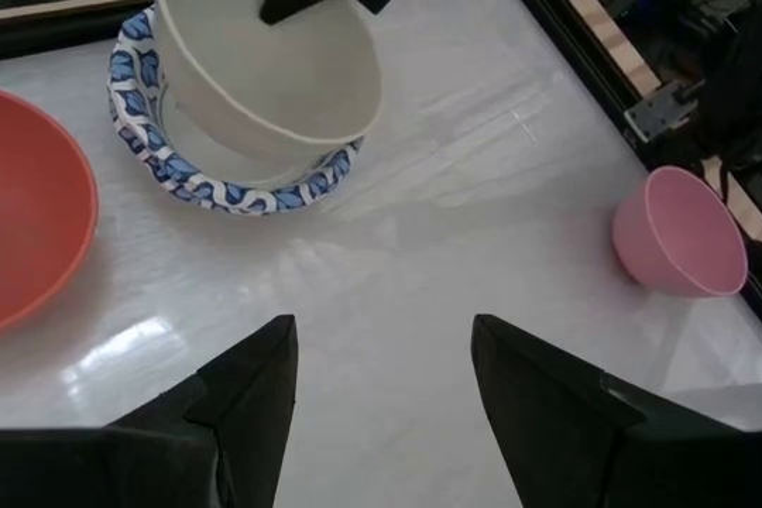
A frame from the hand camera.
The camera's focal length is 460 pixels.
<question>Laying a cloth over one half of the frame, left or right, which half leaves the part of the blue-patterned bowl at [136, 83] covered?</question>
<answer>left</answer>
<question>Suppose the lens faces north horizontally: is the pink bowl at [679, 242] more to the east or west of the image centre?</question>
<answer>east</answer>
